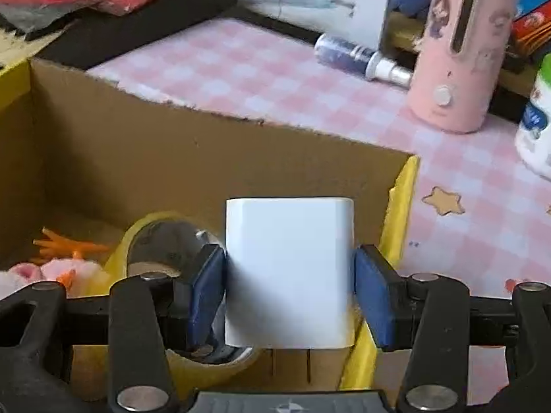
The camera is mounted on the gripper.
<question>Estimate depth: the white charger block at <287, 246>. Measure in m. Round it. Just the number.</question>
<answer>0.13</answer>
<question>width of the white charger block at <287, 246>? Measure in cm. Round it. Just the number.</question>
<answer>3</answer>
